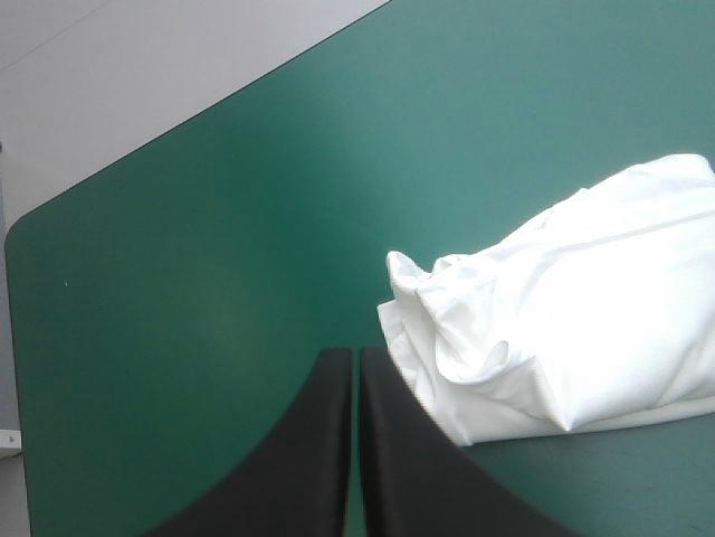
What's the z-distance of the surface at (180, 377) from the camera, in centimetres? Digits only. 51
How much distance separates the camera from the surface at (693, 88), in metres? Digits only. 0.46
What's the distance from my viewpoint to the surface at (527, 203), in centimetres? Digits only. 47
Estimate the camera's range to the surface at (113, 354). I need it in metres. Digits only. 0.55
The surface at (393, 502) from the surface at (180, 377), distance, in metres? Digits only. 0.49
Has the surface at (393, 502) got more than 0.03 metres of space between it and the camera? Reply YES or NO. YES
